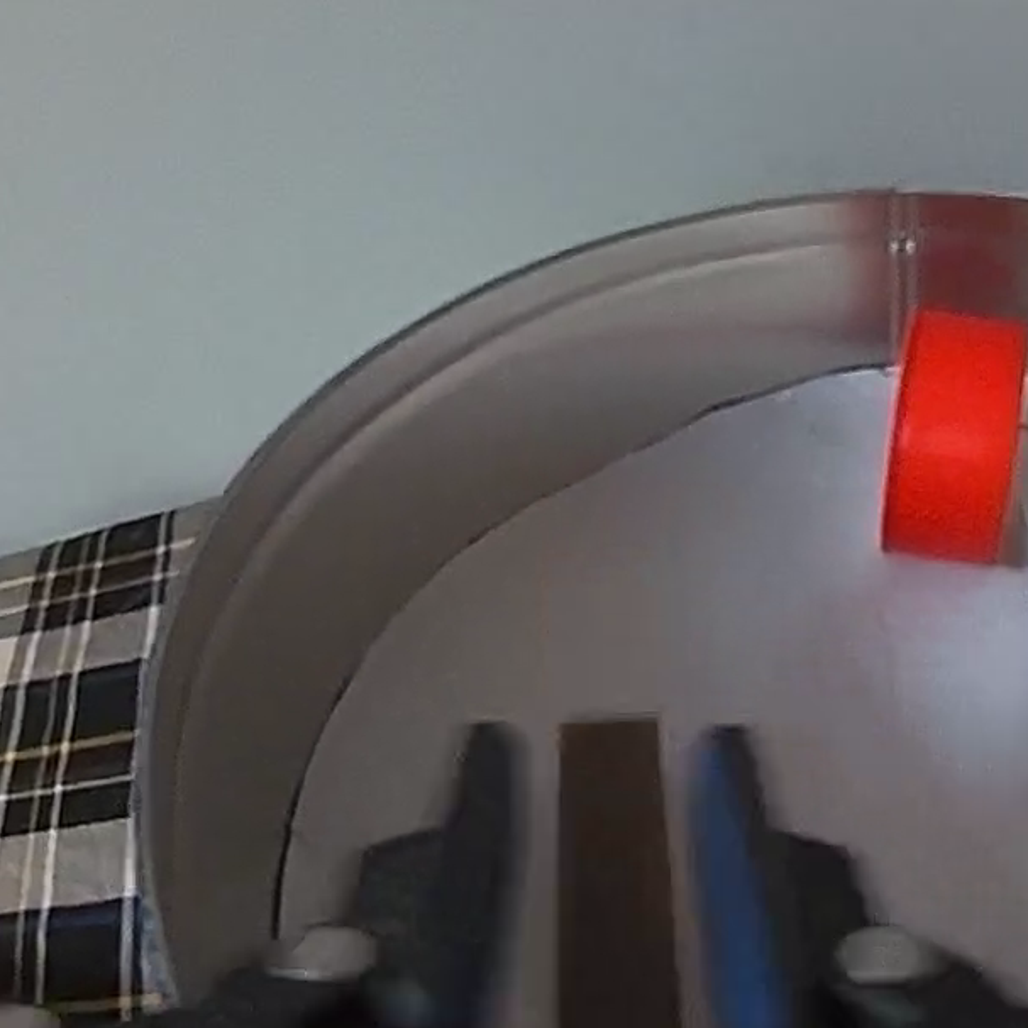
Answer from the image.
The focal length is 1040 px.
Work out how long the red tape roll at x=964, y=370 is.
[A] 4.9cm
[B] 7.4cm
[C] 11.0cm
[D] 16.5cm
A
